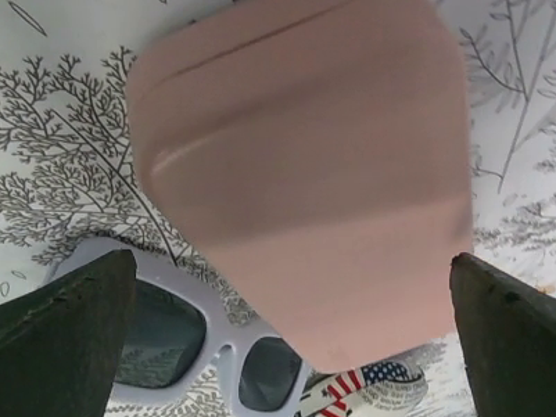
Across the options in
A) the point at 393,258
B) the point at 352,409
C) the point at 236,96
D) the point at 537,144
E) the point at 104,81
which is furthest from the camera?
the point at 352,409

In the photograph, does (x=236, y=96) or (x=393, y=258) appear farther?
(x=393, y=258)

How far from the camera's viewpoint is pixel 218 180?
106 millimetres

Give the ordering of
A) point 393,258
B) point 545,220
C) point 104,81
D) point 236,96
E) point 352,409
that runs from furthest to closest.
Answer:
point 352,409 > point 545,220 > point 393,258 > point 104,81 > point 236,96

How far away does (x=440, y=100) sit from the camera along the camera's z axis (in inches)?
4.01

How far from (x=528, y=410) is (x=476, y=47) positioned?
8.8 cm

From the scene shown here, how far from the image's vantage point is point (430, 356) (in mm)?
346

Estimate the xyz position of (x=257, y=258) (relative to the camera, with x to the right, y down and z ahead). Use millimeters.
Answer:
(-5, 12, 134)

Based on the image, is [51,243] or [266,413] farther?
[266,413]

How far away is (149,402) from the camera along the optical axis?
183 mm

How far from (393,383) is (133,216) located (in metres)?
0.187

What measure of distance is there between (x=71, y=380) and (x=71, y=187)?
55 millimetres

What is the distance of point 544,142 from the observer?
0.179 metres

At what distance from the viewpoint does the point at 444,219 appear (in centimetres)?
14.0

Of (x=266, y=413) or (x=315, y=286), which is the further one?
(x=266, y=413)

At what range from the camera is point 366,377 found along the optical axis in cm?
28.9

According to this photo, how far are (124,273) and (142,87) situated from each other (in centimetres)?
5.6

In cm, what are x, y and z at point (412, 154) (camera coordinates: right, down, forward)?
(2.9, -1.2, 11.4)

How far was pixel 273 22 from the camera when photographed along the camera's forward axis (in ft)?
0.334

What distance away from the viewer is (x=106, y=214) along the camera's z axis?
15.8 centimetres

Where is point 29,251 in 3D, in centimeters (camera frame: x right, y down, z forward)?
(-7.4, 1.3, 16.4)

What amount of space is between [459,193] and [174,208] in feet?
0.228
